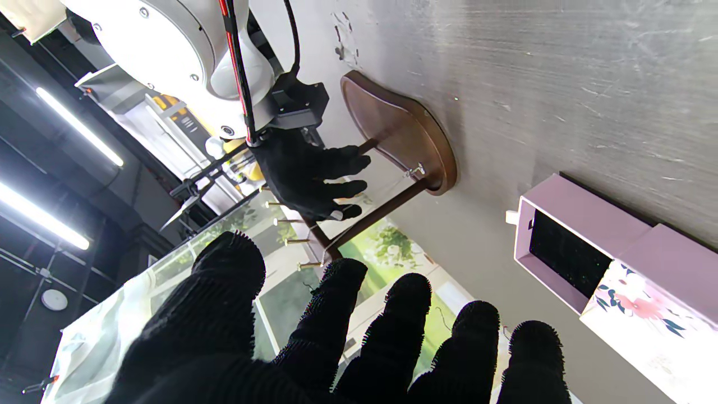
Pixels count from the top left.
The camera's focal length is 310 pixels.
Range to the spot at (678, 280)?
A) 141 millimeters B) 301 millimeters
A

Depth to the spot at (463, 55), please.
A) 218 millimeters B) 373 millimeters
A

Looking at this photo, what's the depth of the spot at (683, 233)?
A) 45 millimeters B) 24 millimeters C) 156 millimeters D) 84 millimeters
C

